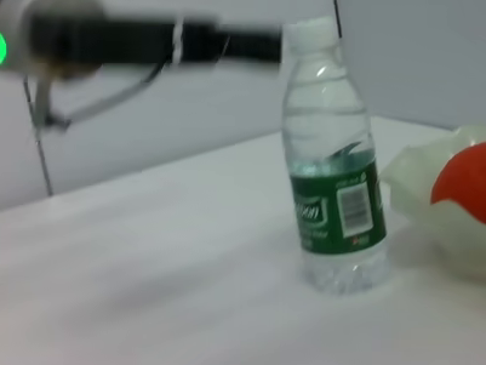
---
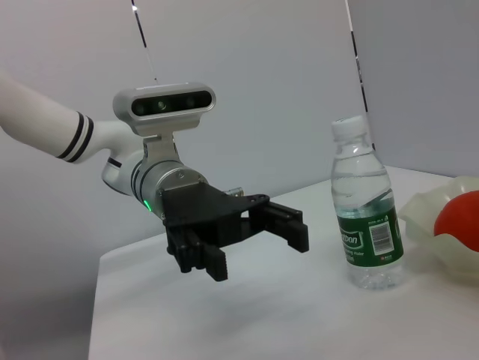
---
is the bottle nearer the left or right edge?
right

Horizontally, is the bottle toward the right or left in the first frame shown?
right

